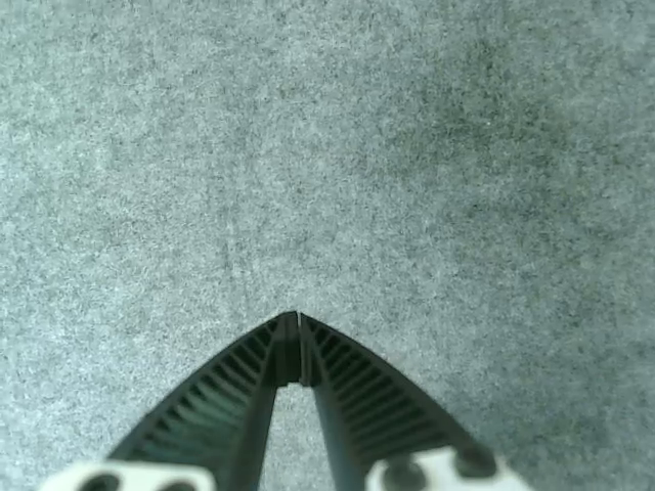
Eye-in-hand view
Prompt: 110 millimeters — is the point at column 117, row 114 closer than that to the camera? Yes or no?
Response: no

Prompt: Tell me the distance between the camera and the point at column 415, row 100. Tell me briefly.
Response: Close to 239 millimeters.

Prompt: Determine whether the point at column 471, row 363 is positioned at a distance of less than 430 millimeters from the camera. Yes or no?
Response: yes

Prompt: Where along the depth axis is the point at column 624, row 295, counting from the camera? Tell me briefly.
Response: Around 240 millimeters.

